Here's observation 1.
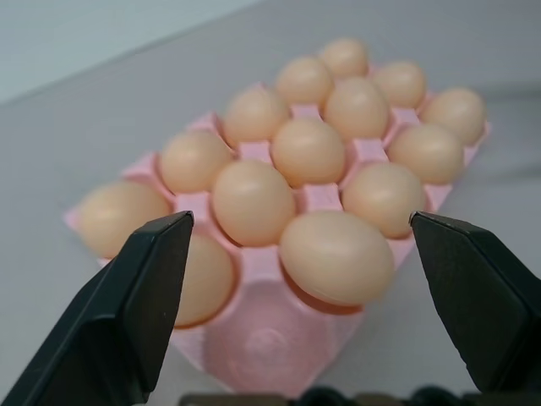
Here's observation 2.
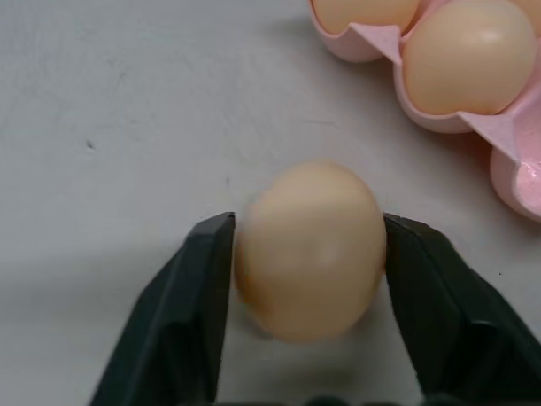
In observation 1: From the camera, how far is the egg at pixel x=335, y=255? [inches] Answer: 5.2 inches.
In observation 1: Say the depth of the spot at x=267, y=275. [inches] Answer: 5.7 inches.
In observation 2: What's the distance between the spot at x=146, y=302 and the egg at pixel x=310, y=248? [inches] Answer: 1.5 inches.
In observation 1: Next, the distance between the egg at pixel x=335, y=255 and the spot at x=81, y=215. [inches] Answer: 4.5 inches.
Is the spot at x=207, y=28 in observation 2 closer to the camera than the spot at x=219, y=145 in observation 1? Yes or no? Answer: Yes.
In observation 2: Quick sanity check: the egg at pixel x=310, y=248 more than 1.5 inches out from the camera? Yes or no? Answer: Yes.
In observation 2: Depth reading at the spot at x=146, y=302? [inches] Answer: 2.6 inches.
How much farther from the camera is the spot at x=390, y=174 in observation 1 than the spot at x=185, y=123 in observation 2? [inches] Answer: 1.1 inches.
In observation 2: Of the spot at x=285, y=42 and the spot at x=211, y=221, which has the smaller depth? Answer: The spot at x=211, y=221.
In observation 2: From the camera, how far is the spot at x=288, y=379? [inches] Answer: 3.6 inches.
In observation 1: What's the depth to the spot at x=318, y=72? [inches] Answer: 8.4 inches.
